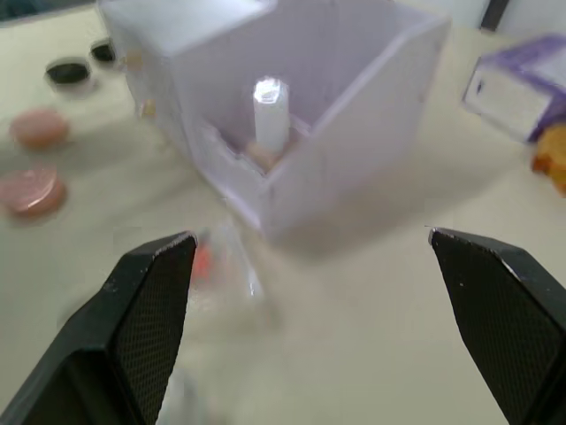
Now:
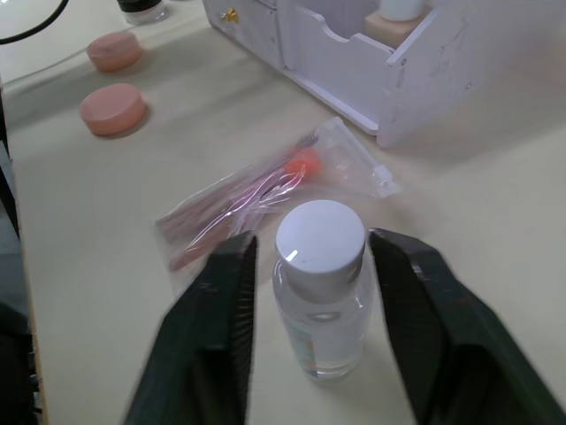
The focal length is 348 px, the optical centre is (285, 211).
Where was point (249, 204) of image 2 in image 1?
hidden
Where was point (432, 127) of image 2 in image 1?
[310, 221]
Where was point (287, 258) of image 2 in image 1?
moved
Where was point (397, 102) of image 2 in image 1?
[273, 212]
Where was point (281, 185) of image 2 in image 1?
hidden
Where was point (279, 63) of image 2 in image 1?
[189, 159]
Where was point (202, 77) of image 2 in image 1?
[121, 163]
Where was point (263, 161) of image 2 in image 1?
hidden
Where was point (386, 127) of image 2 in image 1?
[266, 229]
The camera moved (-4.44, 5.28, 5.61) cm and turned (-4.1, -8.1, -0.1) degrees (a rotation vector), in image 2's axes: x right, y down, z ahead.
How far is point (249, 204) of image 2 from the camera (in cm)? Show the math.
In image 1: hidden, so can't triangulate
Depth by eye: about 24.0 cm
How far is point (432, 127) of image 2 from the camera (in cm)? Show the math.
In image 1: (310, 221)
Lens distortion: small
With the camera's turn undone = (310, 221) rotated by (4.1, 8.1, 0.1) degrees = (360, 196)
Shift in x = 360 - 432 = -72 px
Pixels from centre = 360 - 285 = 75 px
Depth = (focal length * move right - pixels from centre * move ahead) / shift = (348 * (-4.44) - 75 * 5.61) / (-72) = (-1545.12 - 420.75) / (-72) = -1965.87 / (-72) = 27.3 cm
